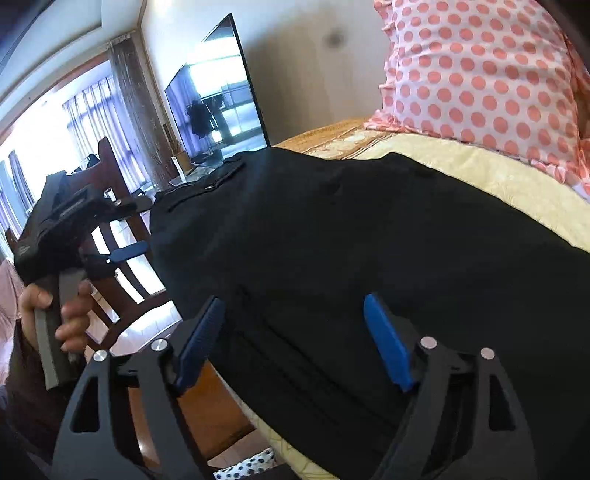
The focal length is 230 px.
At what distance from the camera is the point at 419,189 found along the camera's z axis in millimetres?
178

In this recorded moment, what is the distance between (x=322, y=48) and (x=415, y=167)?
0.616 m

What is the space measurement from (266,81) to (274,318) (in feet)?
3.245

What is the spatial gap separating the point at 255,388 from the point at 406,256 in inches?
4.56

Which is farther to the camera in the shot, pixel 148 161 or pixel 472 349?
pixel 148 161

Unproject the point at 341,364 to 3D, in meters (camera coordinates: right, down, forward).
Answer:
(0.022, 0.058, 0.093)

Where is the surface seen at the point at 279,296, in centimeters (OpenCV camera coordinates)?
(-0.9, 3.3, 13.1)

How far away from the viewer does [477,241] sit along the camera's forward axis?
0.124 metres

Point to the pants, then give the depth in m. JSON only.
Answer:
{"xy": [369, 236], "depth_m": 0.153}

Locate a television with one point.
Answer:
[217, 96]

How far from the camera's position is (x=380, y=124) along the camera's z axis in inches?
16.76

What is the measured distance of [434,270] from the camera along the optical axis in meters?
0.118

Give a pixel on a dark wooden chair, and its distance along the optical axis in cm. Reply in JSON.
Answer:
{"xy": [140, 229], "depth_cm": 48.0}

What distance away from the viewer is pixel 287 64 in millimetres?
655

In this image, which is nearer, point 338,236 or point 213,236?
point 338,236

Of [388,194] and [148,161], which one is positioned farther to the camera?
[148,161]

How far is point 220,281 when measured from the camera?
147mm

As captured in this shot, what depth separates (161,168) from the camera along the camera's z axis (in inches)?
104.84

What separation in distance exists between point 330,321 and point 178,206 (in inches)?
9.64

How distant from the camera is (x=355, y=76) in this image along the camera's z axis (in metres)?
0.518
